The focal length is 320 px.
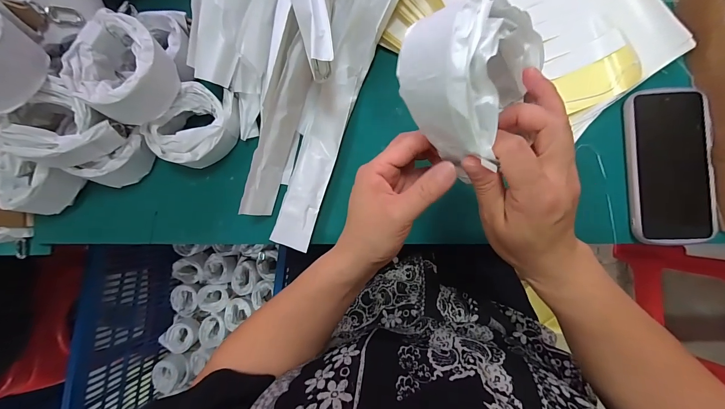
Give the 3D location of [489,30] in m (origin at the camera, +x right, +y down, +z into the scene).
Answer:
(0.070, -0.096, 0.176)

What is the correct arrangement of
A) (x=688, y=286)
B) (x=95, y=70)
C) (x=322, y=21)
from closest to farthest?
(x=322, y=21) → (x=95, y=70) → (x=688, y=286)

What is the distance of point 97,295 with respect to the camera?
79.3 cm

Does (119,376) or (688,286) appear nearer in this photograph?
(119,376)

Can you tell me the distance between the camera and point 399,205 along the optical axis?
22.7cm

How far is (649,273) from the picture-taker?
0.927m

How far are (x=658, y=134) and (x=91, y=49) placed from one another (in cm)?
69.6

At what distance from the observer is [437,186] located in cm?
22.4

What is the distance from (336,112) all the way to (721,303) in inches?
56.05

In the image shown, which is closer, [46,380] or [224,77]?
[224,77]

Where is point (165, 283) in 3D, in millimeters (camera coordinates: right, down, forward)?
(-650, 258, 1046)

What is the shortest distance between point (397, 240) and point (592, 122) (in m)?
0.306

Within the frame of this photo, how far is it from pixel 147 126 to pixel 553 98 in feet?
1.327

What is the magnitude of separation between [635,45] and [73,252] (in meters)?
1.154

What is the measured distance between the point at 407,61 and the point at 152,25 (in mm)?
357

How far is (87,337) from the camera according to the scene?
2.599 feet

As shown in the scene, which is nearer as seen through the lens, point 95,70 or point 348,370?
point 348,370

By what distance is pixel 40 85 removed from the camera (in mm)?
327

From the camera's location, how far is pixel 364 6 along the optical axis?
36.6cm

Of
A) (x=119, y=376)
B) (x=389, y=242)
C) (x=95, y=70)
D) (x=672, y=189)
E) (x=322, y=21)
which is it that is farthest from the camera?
(x=119, y=376)

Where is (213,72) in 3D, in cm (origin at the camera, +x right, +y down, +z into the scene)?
(-16.1, -14.2, 34.4)

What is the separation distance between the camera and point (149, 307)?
1021 millimetres

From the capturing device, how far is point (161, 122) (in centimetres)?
37.4
